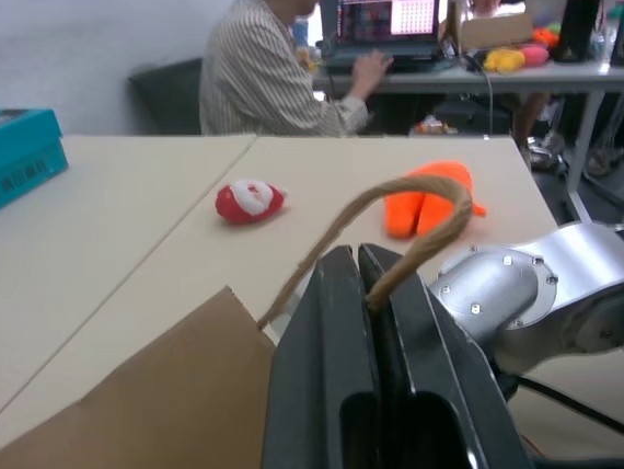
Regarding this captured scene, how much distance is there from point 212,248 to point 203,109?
641 mm

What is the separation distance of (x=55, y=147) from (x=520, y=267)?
0.69 meters

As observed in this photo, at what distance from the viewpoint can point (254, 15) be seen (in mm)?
896

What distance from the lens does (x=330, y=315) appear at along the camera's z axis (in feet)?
0.21

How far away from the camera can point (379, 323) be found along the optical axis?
0.07 m

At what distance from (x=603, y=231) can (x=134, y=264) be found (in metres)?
0.41

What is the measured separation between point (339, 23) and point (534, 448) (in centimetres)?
131.2

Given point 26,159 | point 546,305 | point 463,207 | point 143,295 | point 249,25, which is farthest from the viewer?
point 249,25

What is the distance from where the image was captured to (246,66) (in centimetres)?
90.7

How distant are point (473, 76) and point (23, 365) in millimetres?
1102

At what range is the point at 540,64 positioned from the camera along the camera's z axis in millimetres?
1092

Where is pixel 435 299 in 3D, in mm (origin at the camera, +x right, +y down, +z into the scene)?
(20, 11, 72)

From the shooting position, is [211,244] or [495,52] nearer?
[211,244]

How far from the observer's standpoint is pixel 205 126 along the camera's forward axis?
1.02m

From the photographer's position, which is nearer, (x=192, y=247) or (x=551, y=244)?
(x=551, y=244)

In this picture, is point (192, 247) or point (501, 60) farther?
point (501, 60)

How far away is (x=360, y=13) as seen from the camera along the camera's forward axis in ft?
4.19

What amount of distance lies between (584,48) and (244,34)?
33.01 inches

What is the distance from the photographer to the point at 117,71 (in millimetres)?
992

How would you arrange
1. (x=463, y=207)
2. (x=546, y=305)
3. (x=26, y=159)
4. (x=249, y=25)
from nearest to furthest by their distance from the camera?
(x=463, y=207)
(x=546, y=305)
(x=26, y=159)
(x=249, y=25)

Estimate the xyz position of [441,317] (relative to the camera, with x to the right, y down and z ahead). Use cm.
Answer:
(2.0, 1.3, 6.8)

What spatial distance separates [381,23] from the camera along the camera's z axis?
4.154 feet

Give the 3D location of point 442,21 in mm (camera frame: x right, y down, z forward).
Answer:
(373, -608, 1212)
